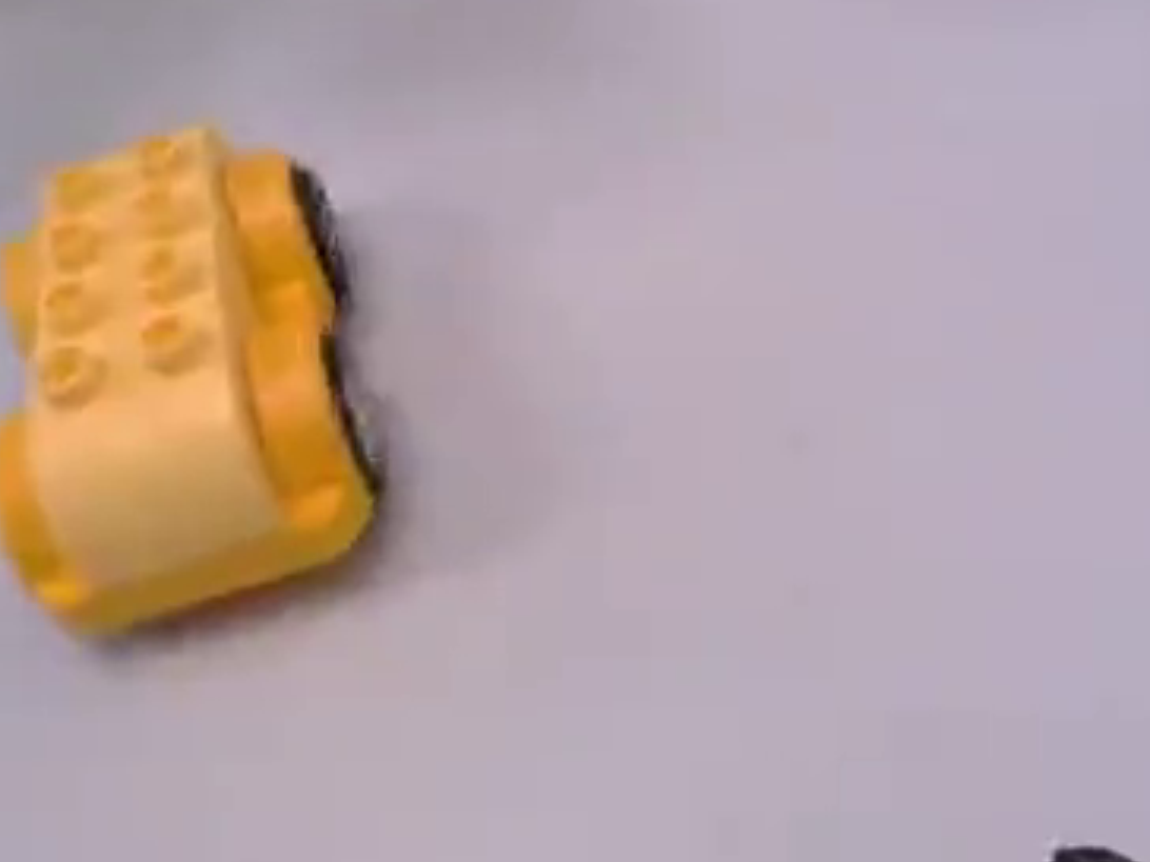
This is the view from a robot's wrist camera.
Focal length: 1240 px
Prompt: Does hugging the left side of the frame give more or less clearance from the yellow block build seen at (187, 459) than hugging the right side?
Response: less

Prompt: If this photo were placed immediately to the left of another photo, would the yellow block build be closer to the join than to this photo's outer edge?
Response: no

